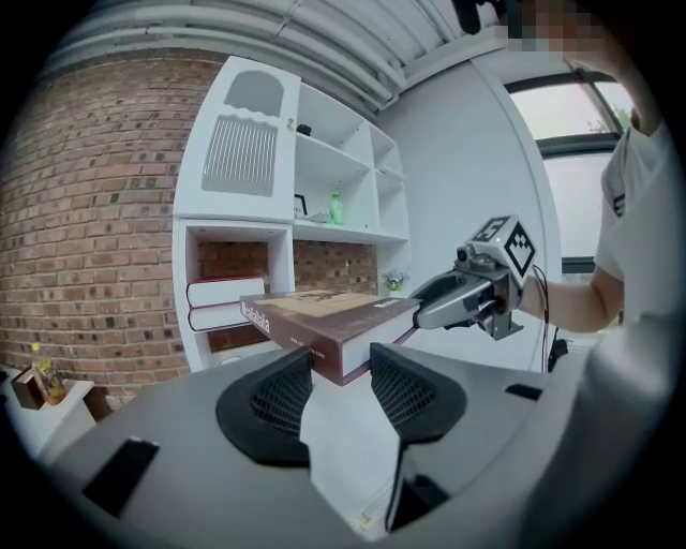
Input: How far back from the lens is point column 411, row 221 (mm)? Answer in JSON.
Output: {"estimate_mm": 908}
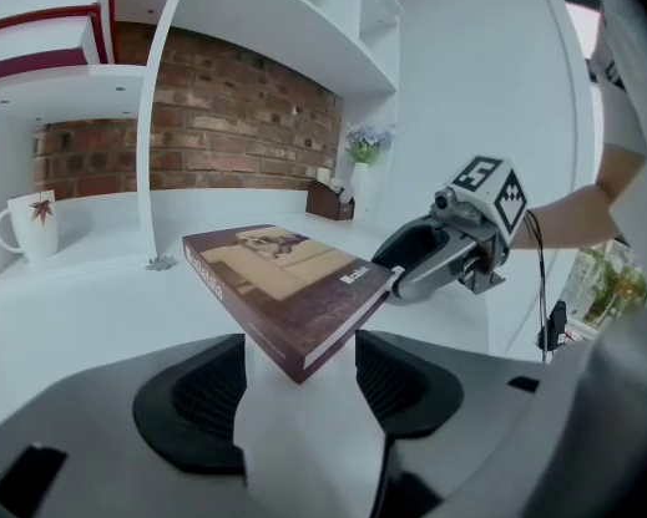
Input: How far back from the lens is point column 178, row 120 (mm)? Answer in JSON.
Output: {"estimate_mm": 337}
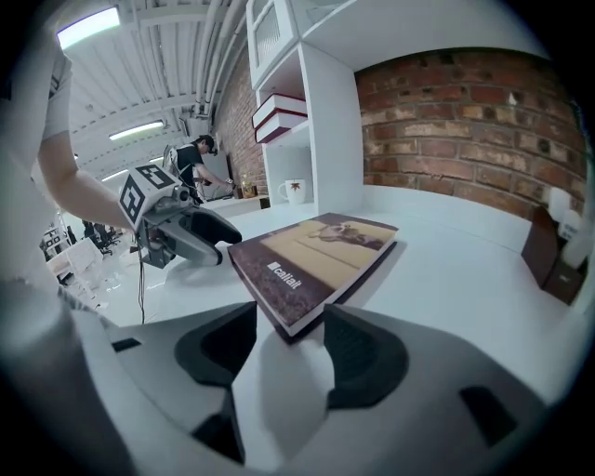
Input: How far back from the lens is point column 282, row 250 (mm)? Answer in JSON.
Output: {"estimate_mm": 187}
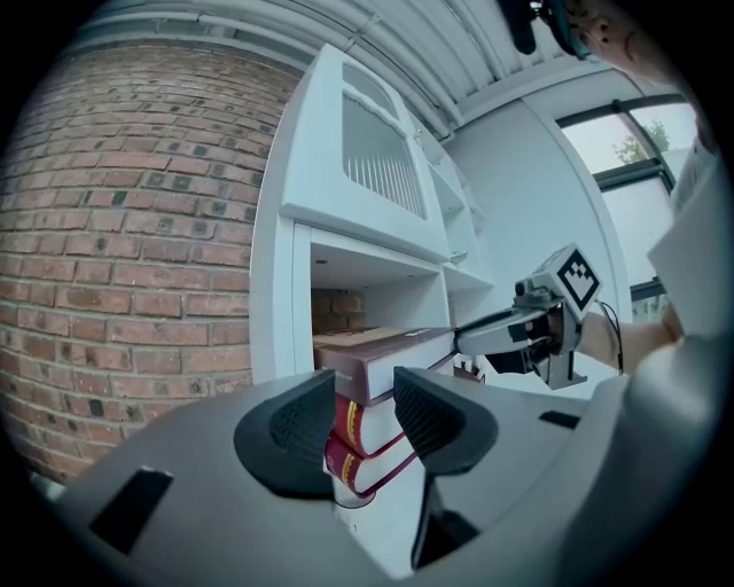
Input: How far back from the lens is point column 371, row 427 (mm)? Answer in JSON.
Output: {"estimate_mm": 108}
